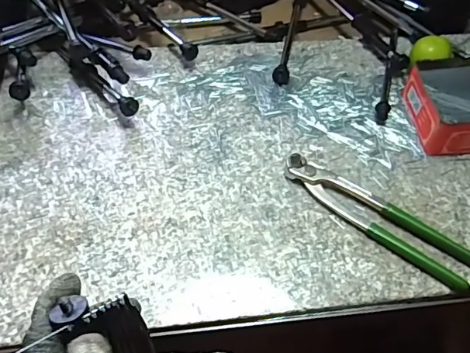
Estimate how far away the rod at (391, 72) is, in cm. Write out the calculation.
Endpoints: (402, 54), (376, 123)
Physical size ~ 8.5 cm
Size in pixels = sqrt((402 - 376)**2 + (123 - 54)**2) = 74 px
Focal length ~ 470 px
Depth = focal length * physical size / size in pixels = 470 * 8.5 / 74 = 54.0 cm
